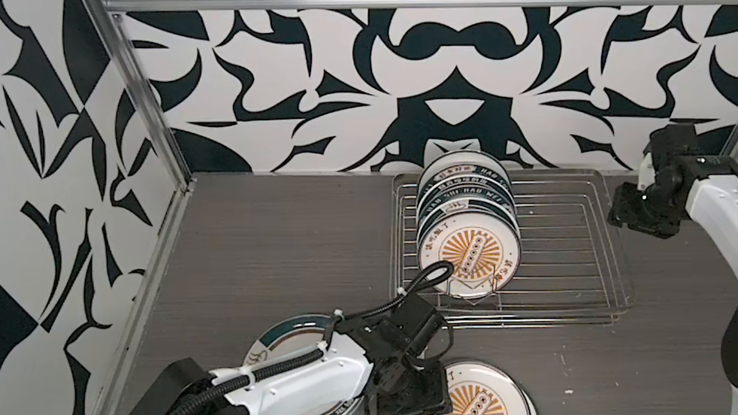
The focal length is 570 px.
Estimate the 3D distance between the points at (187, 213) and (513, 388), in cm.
76.9
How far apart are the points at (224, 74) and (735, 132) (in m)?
1.034
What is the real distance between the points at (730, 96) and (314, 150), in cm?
85.1
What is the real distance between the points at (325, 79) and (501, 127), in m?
0.369
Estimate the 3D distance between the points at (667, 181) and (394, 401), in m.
0.453
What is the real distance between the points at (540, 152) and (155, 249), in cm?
83.6
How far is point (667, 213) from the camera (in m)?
0.814
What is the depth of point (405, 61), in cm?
106.2
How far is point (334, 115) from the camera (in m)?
1.164
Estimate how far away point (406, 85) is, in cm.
110.4
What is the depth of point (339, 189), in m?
1.097
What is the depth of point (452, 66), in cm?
107.0
